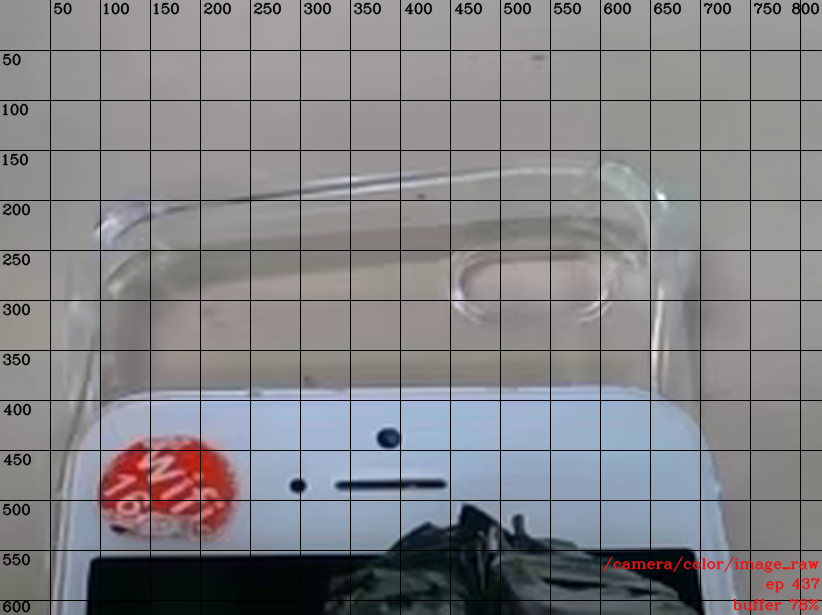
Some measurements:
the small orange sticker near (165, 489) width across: 1.2 cm
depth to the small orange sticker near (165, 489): 11.0 cm
